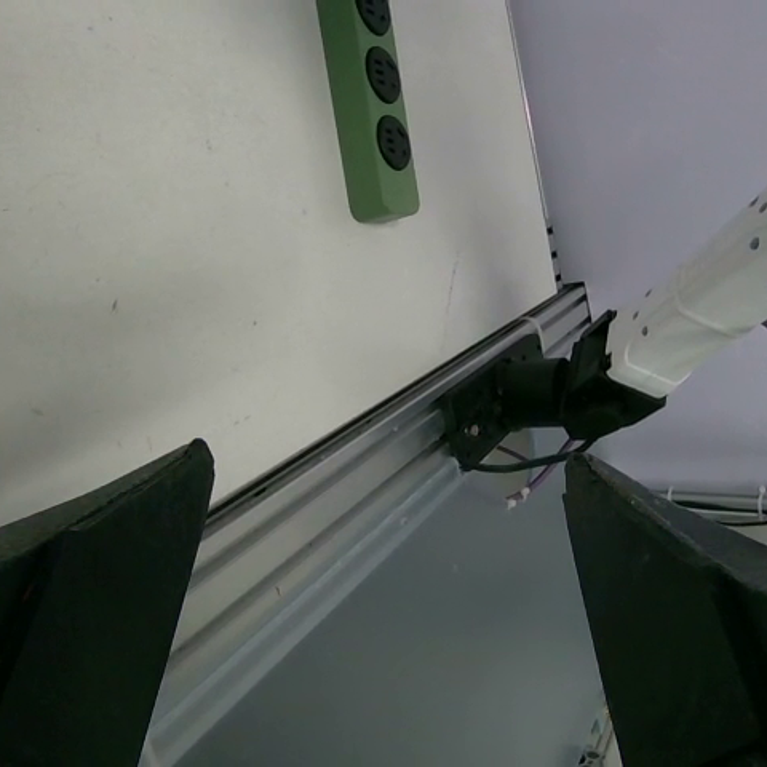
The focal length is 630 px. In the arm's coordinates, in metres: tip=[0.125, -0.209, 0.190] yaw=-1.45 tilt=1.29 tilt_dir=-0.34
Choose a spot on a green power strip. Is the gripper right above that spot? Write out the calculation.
Green power strip: at (358, 39)
Where the gripper would land: (18, 465)
Error right in the picture ≈ 0.161 m
Error up in the picture ≈ 0.278 m
Picture right, in the arm's axes = (cos(yaw), sin(yaw)) = (cos(-1.45), sin(-1.45)) = (0.121, -0.993)
Picture up, in the arm's axes = (-sin(yaw), cos(yaw)) = (0.993, 0.121)
Move = error right * picture right + error up * picture up = 0.161 * (0.121, -0.993) + 0.278 * (0.993, 0.121) = (0.296, -0.126) m
Goal = tip + move = (0.125, -0.209) + (0.296, -0.126) = (0.421, -0.335) m
Length of the move = sqrt(0.296^2 + (-0.126)^2) = 0.322 m
Lined up (within 0.02 m)? 0.322 >= 0.02, so no
